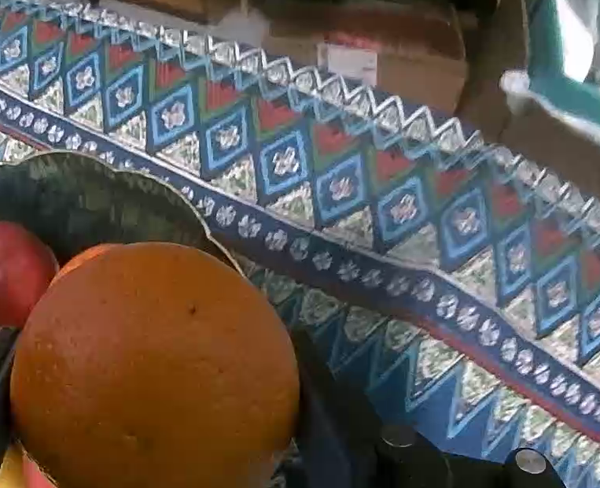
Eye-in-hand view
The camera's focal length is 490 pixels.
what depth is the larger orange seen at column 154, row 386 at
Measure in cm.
7.7cm
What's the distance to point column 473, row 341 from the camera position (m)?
0.218m
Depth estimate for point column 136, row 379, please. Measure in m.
0.076m
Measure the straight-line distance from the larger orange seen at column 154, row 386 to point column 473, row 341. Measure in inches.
7.1in
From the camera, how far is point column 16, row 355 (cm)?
8.2cm
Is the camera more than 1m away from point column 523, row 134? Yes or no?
no
